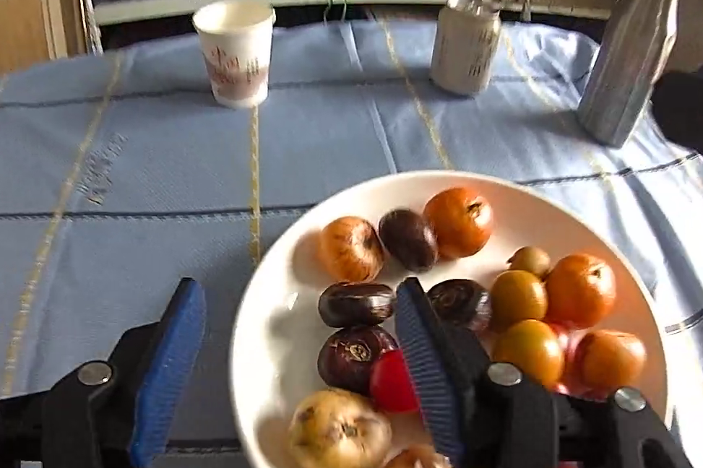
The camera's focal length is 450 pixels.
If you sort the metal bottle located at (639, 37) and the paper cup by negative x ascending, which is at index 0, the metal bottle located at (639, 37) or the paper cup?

the metal bottle

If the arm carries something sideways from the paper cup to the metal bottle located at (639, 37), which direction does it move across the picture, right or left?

right

